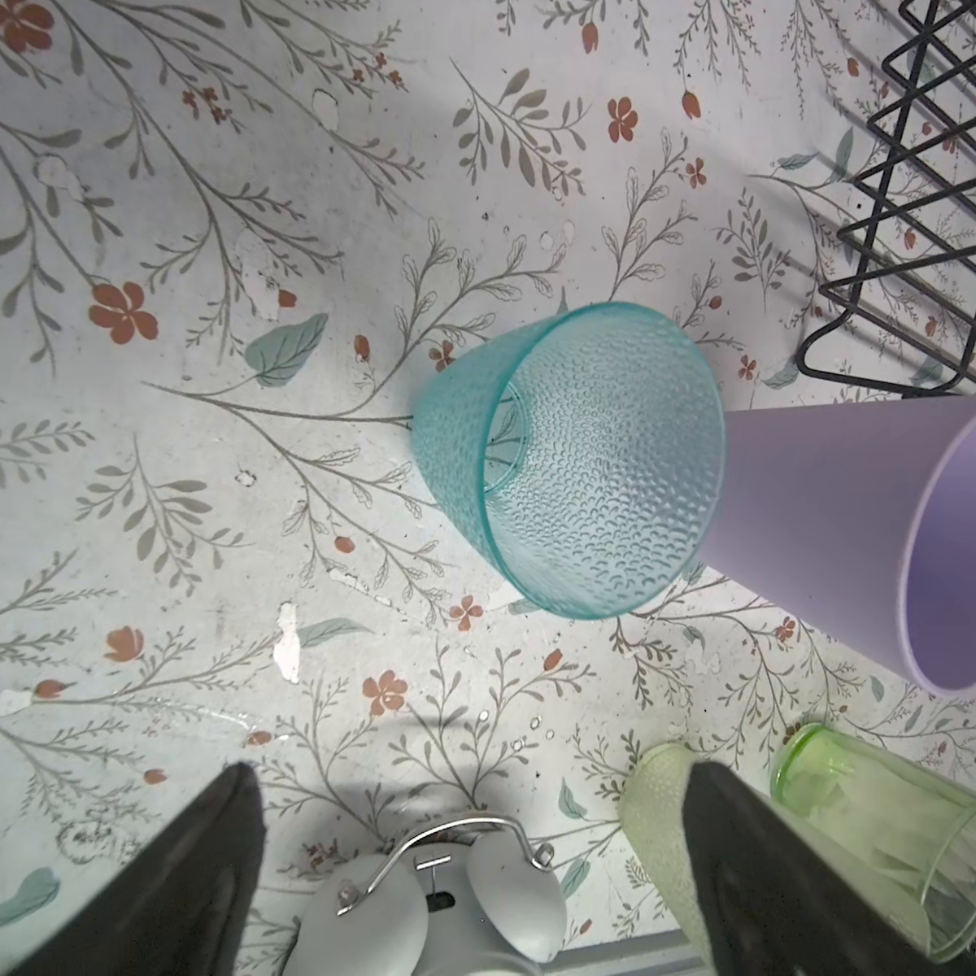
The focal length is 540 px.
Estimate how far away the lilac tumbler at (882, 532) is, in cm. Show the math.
Actual size ≈ 7.4 cm
Edges: (860, 651), (908, 400)
Size in pixels = √((908 - 860)² + (651 - 400)²) = 256 px
Distance = focal length · actual size / size in pixels = 540 · 7.4 / 256 = 15.6 cm
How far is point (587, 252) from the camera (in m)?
0.237
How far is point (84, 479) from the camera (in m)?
0.178
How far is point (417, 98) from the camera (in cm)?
20.0
